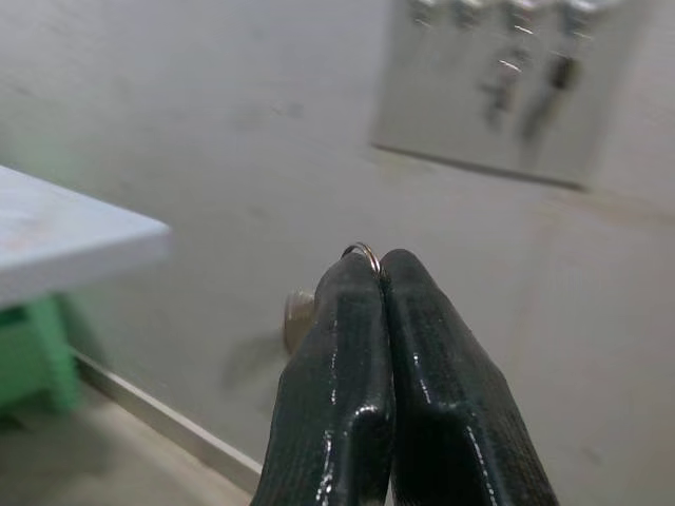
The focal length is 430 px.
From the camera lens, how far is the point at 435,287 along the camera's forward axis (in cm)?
8.0

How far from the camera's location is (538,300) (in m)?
0.585

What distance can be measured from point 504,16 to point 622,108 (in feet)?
0.575

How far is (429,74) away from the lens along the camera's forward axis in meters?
0.582

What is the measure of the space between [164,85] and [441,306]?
932 mm

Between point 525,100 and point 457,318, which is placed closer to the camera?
point 457,318

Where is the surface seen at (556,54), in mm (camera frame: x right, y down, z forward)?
(258, -229, 499)

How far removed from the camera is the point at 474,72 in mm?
550

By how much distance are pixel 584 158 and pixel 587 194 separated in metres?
0.044

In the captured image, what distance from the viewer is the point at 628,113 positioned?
0.485m

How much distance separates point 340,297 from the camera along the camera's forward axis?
0.074 m

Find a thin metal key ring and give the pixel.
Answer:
(363, 251)

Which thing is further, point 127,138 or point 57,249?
point 127,138

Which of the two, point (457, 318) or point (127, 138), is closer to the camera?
point (457, 318)

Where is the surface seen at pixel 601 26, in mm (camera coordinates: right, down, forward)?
(296, -248, 474)

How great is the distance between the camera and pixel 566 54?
0.494 meters

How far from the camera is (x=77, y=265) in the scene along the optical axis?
50.8 cm

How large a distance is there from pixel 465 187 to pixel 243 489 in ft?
2.778
